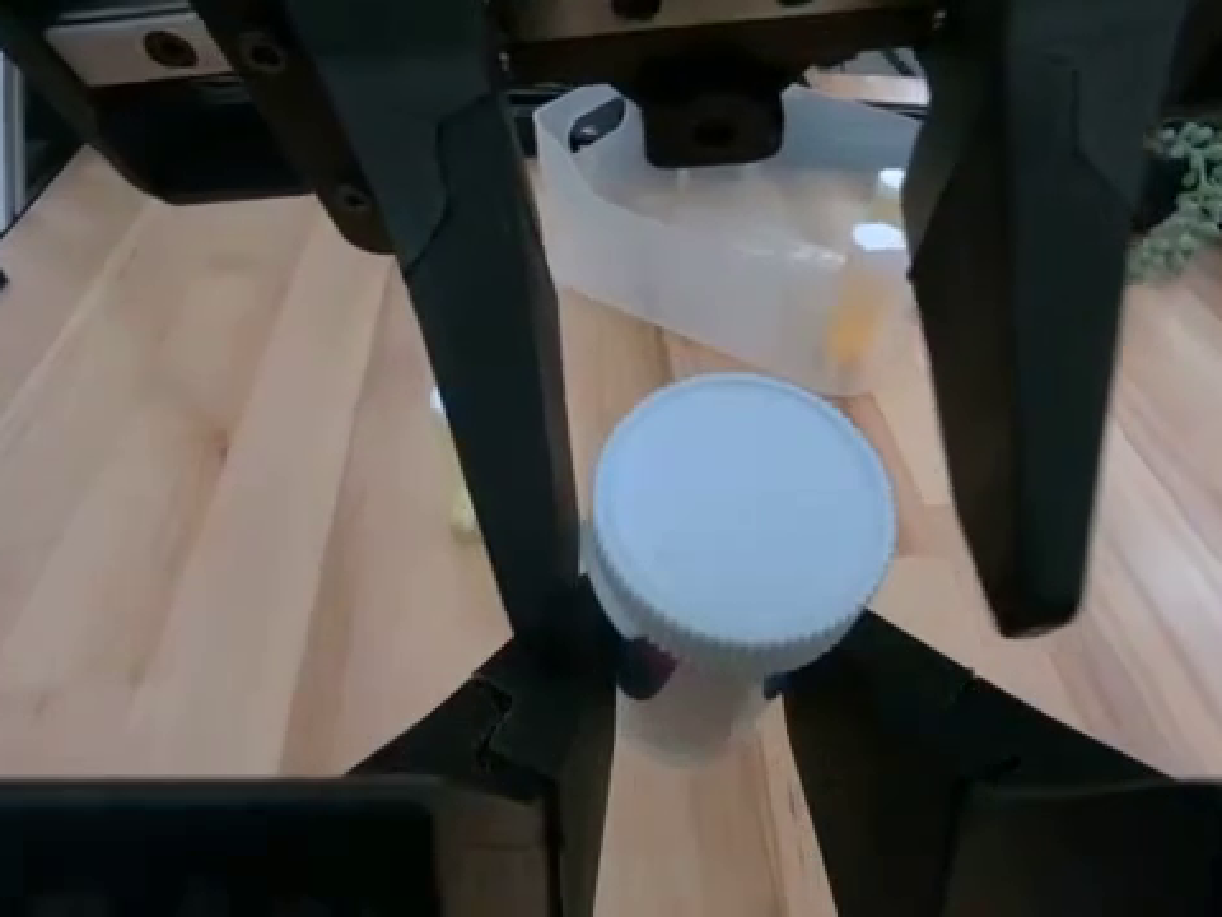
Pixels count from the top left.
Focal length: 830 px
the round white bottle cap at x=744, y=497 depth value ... 76 mm
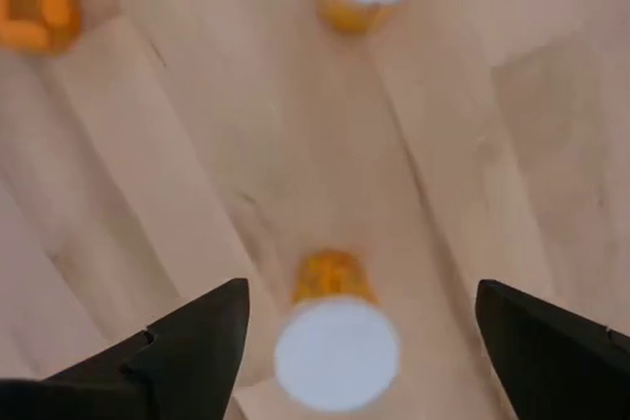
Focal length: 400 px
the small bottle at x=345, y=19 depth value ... 176 mm
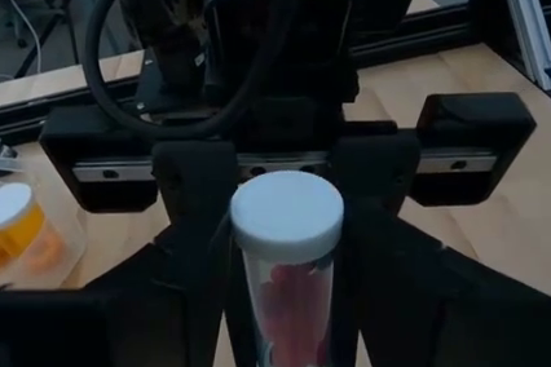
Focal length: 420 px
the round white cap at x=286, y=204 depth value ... 93 mm
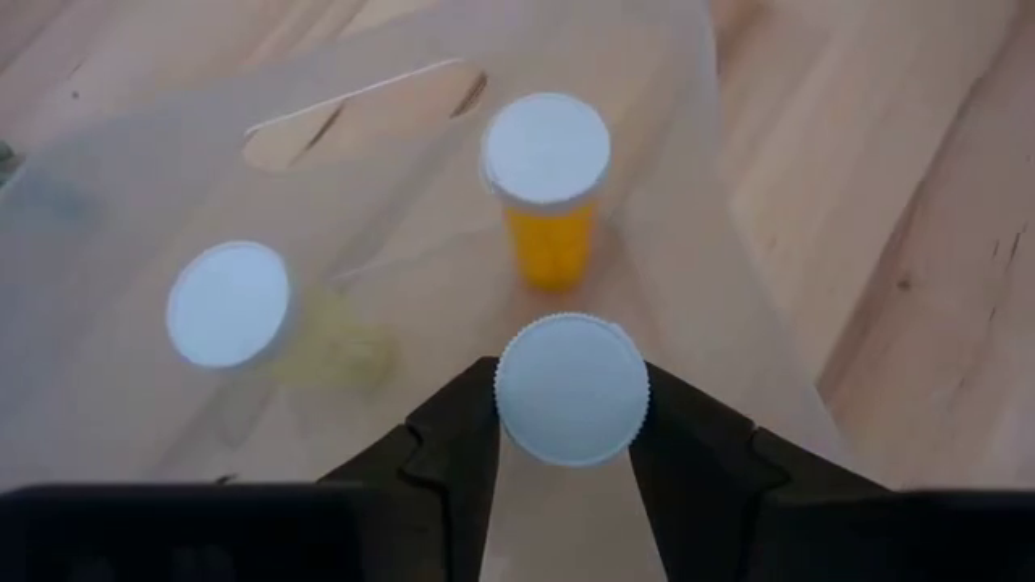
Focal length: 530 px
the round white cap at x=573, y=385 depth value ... 87 mm
